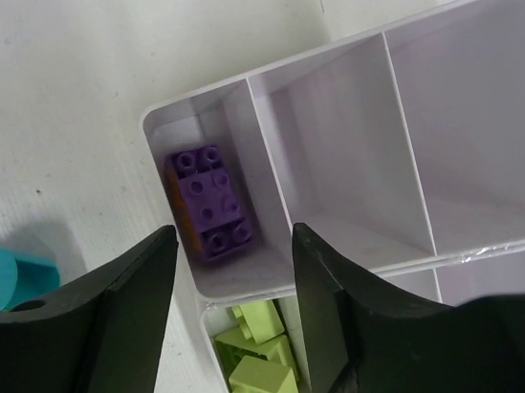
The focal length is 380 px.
left or right the lime green brick at pixel <263, 386>: Right
